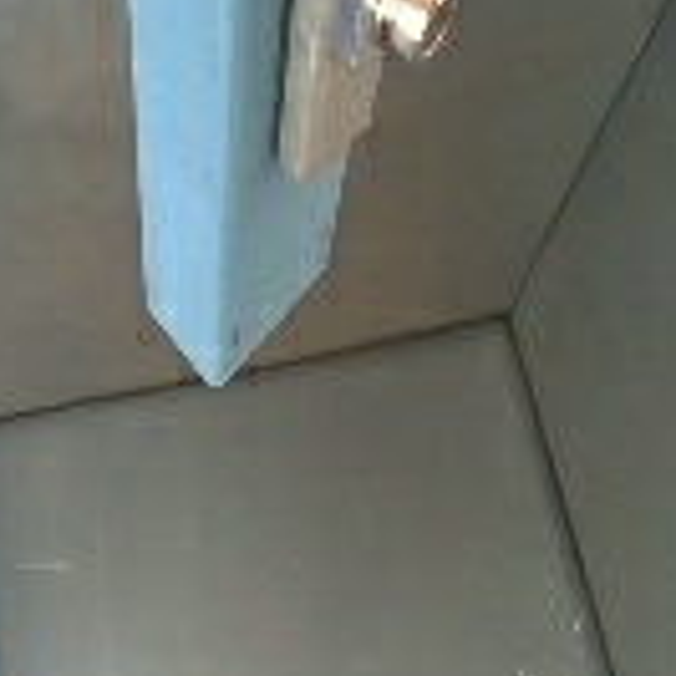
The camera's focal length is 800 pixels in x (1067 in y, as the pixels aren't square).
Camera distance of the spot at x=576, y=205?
around 47.9 cm
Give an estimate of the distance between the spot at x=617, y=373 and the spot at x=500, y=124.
around 11.7 cm
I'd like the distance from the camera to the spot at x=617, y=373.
around 44.7 cm
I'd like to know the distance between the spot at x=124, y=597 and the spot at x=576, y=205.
around 30.2 cm
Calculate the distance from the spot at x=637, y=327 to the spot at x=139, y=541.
around 27.6 cm
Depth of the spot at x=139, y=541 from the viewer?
around 43.5 cm
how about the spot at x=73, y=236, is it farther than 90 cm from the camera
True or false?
false
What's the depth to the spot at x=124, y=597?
around 42.3 cm
